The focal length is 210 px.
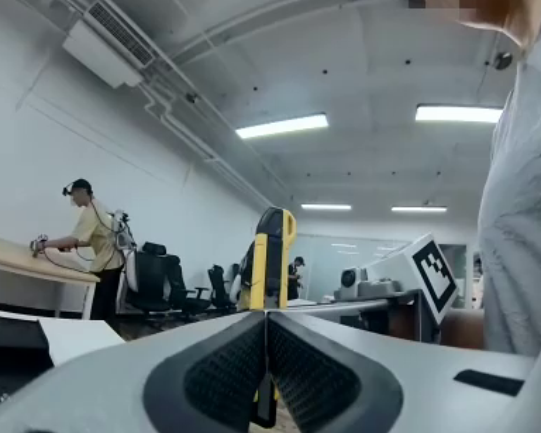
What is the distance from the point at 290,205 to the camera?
6008 mm

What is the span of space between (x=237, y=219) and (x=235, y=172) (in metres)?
1.39

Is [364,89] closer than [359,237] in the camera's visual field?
Yes

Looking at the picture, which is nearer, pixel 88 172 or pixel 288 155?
pixel 88 172

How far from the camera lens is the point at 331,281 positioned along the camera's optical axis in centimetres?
514.3

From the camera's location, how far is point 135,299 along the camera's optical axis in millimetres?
2280

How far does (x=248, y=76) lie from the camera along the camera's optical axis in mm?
2522

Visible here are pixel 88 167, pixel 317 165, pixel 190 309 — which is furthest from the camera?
pixel 317 165

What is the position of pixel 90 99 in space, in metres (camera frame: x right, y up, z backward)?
(-2.088, 1.362, -1.832)

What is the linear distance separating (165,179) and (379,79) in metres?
3.25

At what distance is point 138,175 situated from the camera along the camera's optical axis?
2573 mm

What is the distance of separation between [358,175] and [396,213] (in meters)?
1.47

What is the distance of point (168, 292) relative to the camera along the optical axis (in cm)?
262.5

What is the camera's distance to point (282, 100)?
2.91 meters

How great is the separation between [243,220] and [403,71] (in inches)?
161.30

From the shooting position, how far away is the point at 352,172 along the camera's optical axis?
457.2cm

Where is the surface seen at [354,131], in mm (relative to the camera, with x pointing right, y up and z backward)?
(1405, 1409, -3288)

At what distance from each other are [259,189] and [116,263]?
3697 millimetres

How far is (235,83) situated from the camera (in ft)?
8.78

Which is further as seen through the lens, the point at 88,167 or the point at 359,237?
the point at 359,237

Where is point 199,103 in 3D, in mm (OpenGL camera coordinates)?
(-1037, 1654, -2801)

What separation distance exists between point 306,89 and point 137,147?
7.964 ft

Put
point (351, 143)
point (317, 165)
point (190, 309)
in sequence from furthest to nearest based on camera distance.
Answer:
1. point (317, 165)
2. point (351, 143)
3. point (190, 309)
